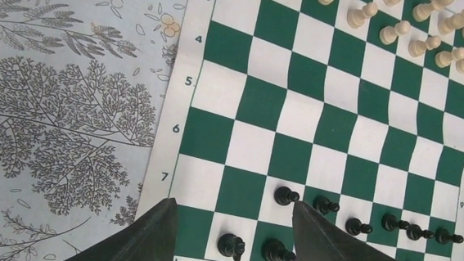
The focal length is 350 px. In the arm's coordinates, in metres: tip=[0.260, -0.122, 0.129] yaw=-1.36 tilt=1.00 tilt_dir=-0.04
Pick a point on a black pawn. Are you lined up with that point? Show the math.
Black pawn: pixel (286, 196)
Going straight down, the gripper lands at: (179, 200)
Gap right in the picture ≈ 0.081 m
Gap up in the picture ≈ 0.003 m
Picture right, in the arm's axes = (cos(yaw), sin(yaw)) = (cos(-1.36), sin(-1.36)) = (0.209, -0.978)
Picture up, in the arm's axes = (-sin(yaw), cos(yaw)) = (0.978, 0.209)
Move = gap right × picture right + gap up × picture up = 0.081 × (0.209, -0.978) + 0.003 × (0.978, 0.209) = (0.020, -0.079) m
Goal = tip + move = (0.260, -0.122) + (0.020, -0.079) = (0.280, -0.201) m
Distance to move = √(0.020² + (-0.079)²) = 0.081 m
Lined up (within 0.02 m)? 0.081 ≥ 0.02, so no
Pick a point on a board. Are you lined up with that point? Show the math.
Board: pixel (305, 109)
Going straight down, the gripper lands at: (179, 200)
Gap right in the picture ≈ 0.107 m
Gap up in the picture ≈ 0.078 m
Picture right, in the arm's axes = (cos(yaw), sin(yaw)) = (cos(-1.36), sin(-1.36)) = (0.209, -0.978)
Picture up, in the arm's axes = (-sin(yaw), cos(yaw)) = (0.978, 0.209)
Move = gap right × picture right + gap up × picture up = 0.107 × (0.209, -0.978) + 0.078 × (0.978, 0.209) = (0.099, -0.088) m
Goal = tip + move = (0.260, -0.122) + (0.099, -0.088) = (0.359, -0.210) m
Distance to move = √(0.099² + (-0.088)²) = 0.132 m
Lined up (within 0.02 m)? 0.132 ≥ 0.02, so no
